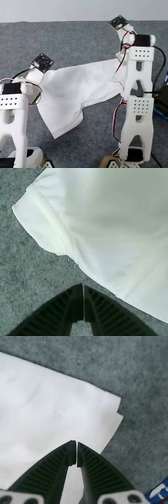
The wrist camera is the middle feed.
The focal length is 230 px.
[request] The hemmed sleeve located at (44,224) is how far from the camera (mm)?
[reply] 208 mm
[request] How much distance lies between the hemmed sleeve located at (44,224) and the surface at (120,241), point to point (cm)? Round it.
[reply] 7 cm
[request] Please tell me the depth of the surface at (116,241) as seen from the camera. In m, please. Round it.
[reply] 0.18 m
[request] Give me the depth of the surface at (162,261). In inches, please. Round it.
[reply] 7 in
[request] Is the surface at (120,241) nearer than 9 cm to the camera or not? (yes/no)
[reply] no
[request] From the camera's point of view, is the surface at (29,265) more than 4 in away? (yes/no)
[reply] yes
